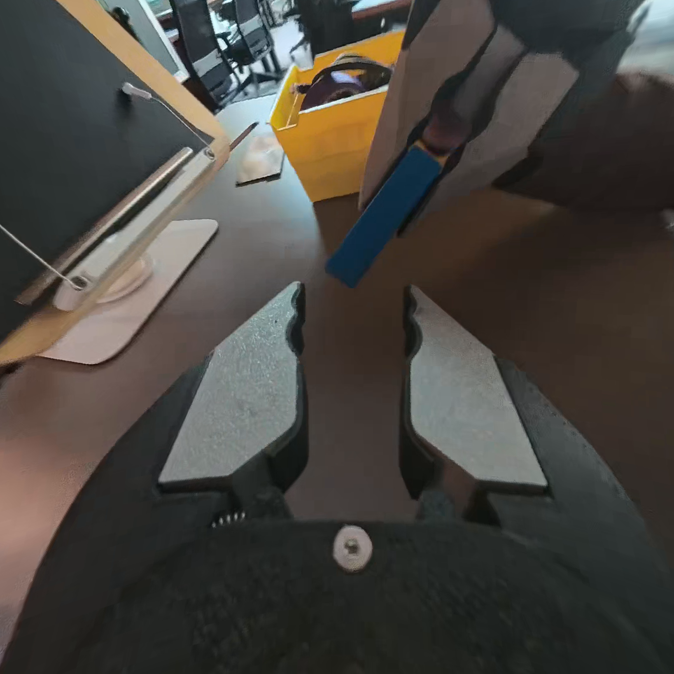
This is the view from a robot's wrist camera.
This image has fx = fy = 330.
**Question:** which one is more distant the yellow bin at pixel (x=337, y=144) or the dark brown table at pixel (x=538, y=349)
**Answer:** The yellow bin.

**Question:** Which is farther away in this picture, the block at pixel (x=384, y=217) or the stand at pixel (x=46, y=114)?
**Answer:** The stand.

**Question:** From where this photo was taken, how far away is the point at (x=264, y=374)? Give it in cm.
**Answer:** About 8.9 cm.

**Question:** From the camera, how far is the point at (x=173, y=40)? Give it in cm.
**Answer:** About 225.9 cm.

**Question:** The point at (x=123, y=670) or the point at (x=609, y=86), farther from camera?
**Answer:** The point at (x=609, y=86).

**Question:** Depth to the point at (x=327, y=290), please. Give it in cm.
**Answer:** About 30.6 cm.

**Question:** What's the depth to the point at (x=671, y=395)? Give it in cm.
**Answer:** About 17.4 cm.

**Question:** For this image, determine the depth of the point at (x=438, y=342). Give it in cm.
**Answer:** About 9.6 cm.

